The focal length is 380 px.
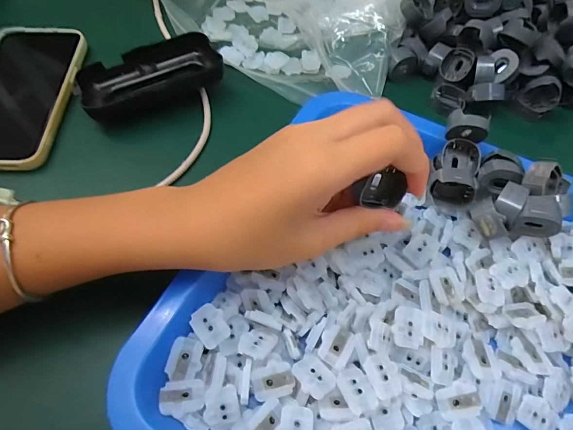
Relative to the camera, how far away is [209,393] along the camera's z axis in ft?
0.612

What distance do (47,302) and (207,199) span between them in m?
0.117

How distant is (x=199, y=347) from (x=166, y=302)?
2.9cm

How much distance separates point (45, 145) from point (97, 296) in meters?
0.115

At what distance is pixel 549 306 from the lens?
0.214 m

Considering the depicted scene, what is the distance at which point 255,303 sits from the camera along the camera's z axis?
21.4 centimetres

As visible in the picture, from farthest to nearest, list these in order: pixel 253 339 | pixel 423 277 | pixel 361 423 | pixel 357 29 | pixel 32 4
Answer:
pixel 32 4 → pixel 357 29 → pixel 423 277 → pixel 253 339 → pixel 361 423

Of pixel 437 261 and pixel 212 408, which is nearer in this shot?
pixel 212 408

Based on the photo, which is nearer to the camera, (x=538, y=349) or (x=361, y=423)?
(x=361, y=423)

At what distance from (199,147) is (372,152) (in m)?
0.160

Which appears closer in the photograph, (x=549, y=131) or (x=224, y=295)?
(x=224, y=295)

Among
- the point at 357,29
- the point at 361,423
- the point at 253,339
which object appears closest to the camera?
the point at 361,423

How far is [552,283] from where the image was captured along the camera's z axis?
0.226 meters

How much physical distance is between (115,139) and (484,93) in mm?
305

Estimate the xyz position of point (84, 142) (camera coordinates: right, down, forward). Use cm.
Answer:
(-15.4, -5.5, 28.8)

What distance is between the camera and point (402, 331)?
20.2cm

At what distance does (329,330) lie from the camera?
0.204 m

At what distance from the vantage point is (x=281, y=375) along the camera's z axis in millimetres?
191

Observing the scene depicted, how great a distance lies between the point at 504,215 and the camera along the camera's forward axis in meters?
0.221

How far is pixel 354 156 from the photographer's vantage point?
16.4 cm

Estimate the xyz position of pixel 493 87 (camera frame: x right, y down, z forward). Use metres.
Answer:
(0.170, -0.105, 0.310)

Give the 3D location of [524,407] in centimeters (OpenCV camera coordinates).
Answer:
(12.5, 10.1, 19.8)

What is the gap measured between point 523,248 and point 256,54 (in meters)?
0.261
